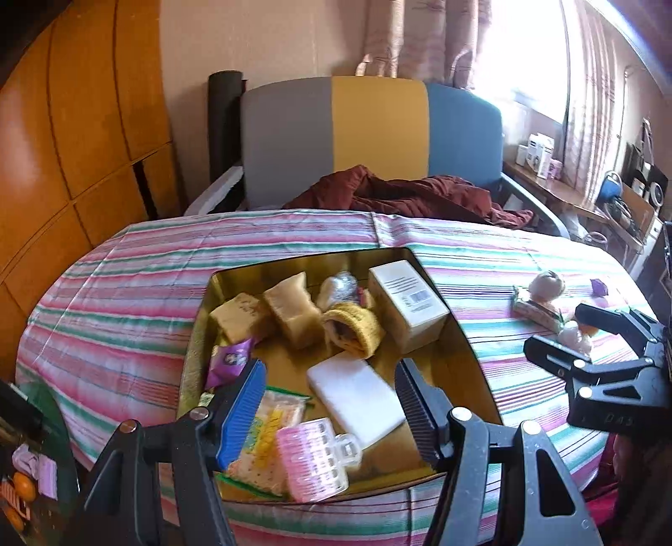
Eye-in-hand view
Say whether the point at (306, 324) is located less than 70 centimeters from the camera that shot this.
yes

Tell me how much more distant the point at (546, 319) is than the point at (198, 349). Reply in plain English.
I'd say 4.0 centimeters.

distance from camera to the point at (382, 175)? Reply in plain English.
Estimated at 93.4 centimeters.

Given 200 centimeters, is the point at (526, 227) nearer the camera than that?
yes

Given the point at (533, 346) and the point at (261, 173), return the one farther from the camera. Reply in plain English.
That would be the point at (261, 173).

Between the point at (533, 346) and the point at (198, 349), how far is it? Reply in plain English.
Close to 30.3 centimeters.

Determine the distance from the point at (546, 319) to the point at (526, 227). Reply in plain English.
I'd say 48.9 centimeters.

